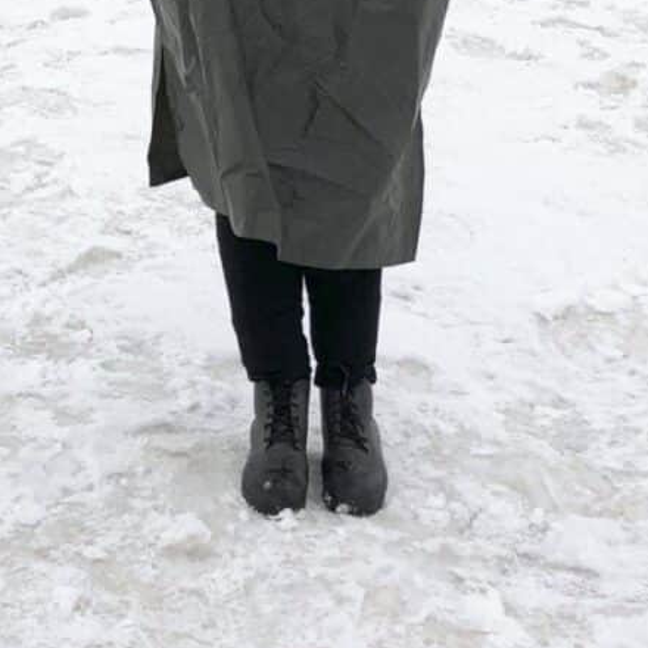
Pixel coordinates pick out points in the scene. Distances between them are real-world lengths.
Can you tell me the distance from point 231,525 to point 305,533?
5.9 inches

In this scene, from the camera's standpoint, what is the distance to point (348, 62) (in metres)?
2.70

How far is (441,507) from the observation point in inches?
123

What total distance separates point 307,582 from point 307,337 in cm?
61

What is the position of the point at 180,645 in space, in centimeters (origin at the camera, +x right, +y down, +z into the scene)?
(-26, 57, 275)

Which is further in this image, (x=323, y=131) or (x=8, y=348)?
(x=8, y=348)

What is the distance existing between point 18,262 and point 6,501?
1.01m

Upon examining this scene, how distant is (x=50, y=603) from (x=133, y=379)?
2.59ft

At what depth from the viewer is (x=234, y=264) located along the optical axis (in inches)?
117

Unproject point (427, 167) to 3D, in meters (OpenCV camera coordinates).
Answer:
(0.31, -0.47, 4.51)

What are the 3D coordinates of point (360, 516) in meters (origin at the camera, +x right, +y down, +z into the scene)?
(0.07, 0.38, 3.09)

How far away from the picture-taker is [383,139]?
276 centimetres

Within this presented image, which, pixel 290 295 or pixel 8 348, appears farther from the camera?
pixel 8 348

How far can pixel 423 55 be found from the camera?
2749 mm

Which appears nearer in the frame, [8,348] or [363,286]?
[363,286]

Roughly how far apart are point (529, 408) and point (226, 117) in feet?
3.68

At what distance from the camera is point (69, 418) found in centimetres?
337

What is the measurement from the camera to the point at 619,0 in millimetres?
5544

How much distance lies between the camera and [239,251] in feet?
9.71

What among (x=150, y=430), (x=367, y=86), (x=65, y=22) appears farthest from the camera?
(x=65, y=22)

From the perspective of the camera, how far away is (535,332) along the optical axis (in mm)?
3724

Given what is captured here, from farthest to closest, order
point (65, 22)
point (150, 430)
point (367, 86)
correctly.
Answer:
point (65, 22) → point (150, 430) → point (367, 86)

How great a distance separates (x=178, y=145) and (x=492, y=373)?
39.9 inches
